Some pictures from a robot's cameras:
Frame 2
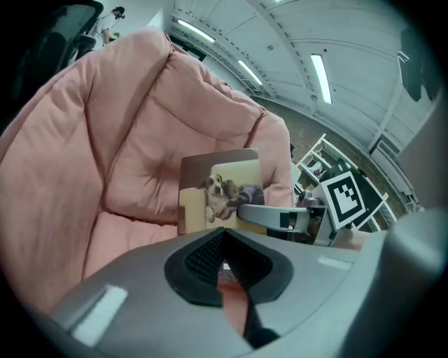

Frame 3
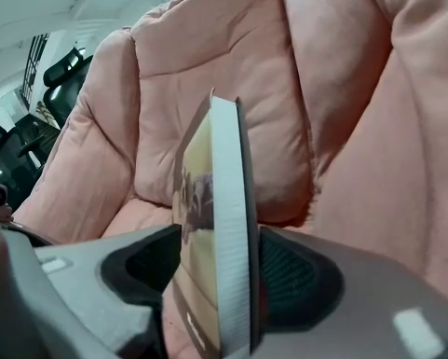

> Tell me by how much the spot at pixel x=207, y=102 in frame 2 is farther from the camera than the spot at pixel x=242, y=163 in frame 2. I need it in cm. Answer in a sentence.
The front-to-back separation from the spot at pixel x=242, y=163 in frame 2 back to the spot at pixel x=207, y=102 in frame 2 is 6.3 cm.
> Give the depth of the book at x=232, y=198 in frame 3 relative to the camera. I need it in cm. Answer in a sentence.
In camera coordinates, the book at x=232, y=198 in frame 3 has a depth of 8.8 cm.
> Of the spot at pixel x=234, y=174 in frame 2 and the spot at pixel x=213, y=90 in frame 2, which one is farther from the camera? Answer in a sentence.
From the camera's viewpoint, the farther of the spot at pixel x=213, y=90 in frame 2 and the spot at pixel x=234, y=174 in frame 2 is the spot at pixel x=213, y=90 in frame 2.
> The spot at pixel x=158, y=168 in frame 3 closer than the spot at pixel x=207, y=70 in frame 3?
no
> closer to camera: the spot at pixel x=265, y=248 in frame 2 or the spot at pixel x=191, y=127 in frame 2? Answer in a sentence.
Between the spot at pixel x=265, y=248 in frame 2 and the spot at pixel x=191, y=127 in frame 2, the lens is nearest to the spot at pixel x=265, y=248 in frame 2.
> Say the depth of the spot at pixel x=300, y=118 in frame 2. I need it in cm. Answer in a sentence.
The image puts the spot at pixel x=300, y=118 in frame 2 at a depth of 302.5 cm.
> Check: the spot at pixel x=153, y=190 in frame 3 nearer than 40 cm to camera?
yes
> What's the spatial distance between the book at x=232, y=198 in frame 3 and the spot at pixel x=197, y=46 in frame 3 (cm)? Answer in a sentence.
The vector from the book at x=232, y=198 in frame 3 to the spot at pixel x=197, y=46 in frame 3 has a length of 27.3 cm.
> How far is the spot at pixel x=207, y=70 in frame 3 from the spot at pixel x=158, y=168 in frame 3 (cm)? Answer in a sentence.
Measured in 3D, the distance from the spot at pixel x=207, y=70 in frame 3 to the spot at pixel x=158, y=168 in frame 3 is 21.6 cm.
